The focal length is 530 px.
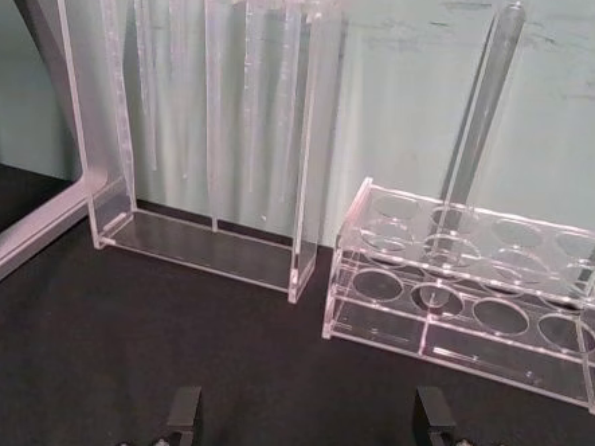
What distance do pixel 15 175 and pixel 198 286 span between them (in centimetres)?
23.1

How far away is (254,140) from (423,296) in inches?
6.12

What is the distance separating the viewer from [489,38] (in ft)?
0.970

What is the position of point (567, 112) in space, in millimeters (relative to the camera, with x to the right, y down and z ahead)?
(151, -62, 300)

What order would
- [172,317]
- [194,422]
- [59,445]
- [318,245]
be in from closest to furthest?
1. [194,422]
2. [59,445]
3. [172,317]
4. [318,245]

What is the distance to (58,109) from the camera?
42.5 cm

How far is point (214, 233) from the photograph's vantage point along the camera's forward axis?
0.393 m

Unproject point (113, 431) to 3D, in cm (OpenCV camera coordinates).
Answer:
(-8.8, 10.0, 24.7)

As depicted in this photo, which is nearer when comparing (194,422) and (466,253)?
(194,422)

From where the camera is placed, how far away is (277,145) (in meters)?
0.369

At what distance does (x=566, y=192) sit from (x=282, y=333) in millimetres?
190

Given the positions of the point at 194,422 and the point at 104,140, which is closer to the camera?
the point at 194,422

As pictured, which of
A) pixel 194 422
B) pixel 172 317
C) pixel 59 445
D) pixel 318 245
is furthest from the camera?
pixel 318 245

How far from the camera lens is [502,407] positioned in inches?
10.93

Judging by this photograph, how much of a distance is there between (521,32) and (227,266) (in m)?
0.226

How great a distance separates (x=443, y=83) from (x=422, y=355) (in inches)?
6.27

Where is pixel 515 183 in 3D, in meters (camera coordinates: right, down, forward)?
(0.134, -0.024, 0.329)

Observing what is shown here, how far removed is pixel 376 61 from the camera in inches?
12.68

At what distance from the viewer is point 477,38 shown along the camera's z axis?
298mm

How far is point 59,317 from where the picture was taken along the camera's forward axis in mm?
308

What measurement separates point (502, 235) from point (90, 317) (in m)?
0.257

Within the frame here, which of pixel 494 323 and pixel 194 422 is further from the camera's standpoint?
pixel 494 323

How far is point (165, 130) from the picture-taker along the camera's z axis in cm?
38.8
